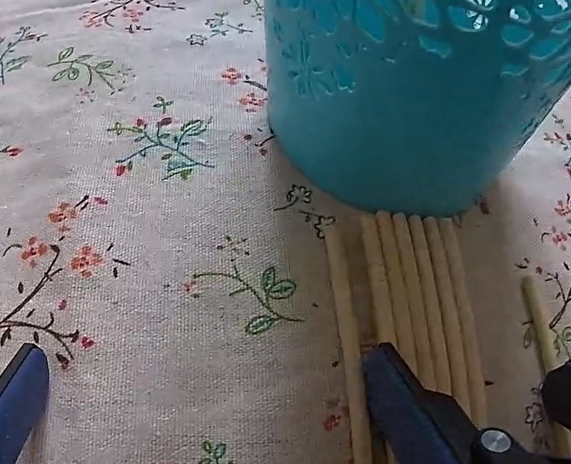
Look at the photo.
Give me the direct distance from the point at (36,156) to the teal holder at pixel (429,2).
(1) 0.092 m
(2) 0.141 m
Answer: 2
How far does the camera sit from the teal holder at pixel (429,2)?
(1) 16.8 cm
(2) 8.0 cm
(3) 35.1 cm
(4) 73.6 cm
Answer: 2
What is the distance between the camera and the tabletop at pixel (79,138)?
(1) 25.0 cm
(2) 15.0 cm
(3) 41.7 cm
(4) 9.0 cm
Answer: 2
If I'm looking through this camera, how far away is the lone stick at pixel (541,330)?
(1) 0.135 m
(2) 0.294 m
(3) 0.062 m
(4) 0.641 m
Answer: 1
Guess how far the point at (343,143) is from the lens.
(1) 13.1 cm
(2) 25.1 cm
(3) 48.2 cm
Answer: 1
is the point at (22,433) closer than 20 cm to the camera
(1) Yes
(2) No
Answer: 1
